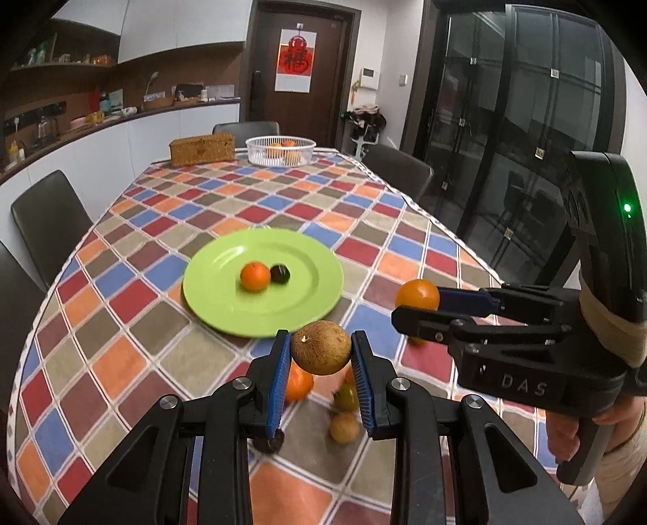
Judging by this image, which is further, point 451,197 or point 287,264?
point 451,197

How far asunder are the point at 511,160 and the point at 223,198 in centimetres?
143.2

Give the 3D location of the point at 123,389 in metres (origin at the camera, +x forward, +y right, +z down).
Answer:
(0.184, -0.212, 0.124)

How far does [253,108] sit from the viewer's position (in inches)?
72.88

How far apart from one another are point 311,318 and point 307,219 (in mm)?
279

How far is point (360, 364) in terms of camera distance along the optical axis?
9.5cm

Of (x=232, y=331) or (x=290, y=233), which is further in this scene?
(x=290, y=233)

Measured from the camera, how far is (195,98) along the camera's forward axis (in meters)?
1.400

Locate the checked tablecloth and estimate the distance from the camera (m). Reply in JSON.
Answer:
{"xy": [134, 363], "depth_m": 0.211}

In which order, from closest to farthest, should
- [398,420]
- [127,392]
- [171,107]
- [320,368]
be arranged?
[398,420] → [320,368] → [127,392] → [171,107]

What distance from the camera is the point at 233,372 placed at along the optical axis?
232 mm

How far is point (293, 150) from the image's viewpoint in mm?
737

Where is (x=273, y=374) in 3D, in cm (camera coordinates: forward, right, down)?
(8.6, -1.7, 3.7)

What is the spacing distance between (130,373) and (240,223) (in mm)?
340

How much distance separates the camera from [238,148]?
107.4 cm

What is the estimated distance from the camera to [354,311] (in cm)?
31.9

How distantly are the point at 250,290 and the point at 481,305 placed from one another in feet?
0.853

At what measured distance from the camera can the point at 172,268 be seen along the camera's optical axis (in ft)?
1.116
